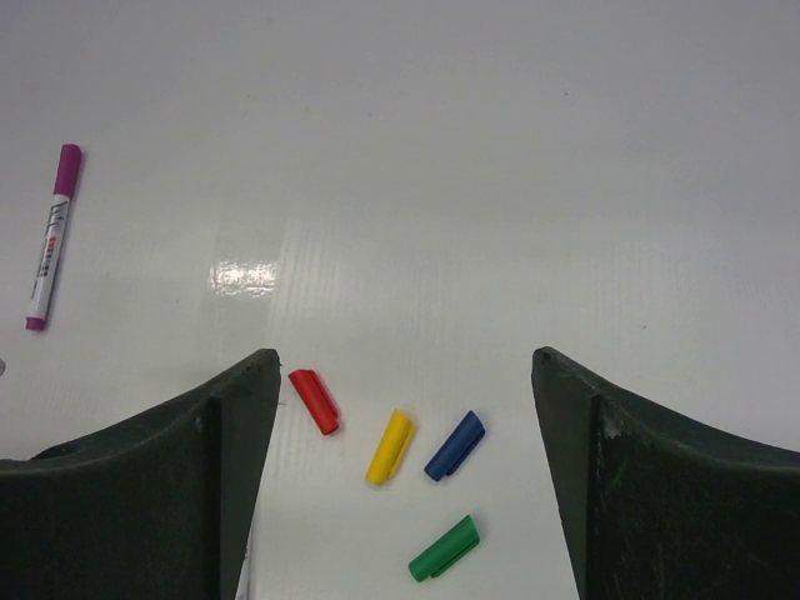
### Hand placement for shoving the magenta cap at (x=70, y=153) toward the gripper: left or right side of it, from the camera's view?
left

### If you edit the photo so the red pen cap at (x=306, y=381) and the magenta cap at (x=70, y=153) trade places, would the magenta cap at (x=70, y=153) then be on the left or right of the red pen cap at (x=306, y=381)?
right

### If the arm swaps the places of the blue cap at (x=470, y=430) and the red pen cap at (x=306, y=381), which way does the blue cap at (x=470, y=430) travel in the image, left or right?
left

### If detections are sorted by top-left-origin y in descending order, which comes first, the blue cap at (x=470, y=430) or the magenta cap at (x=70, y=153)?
the blue cap

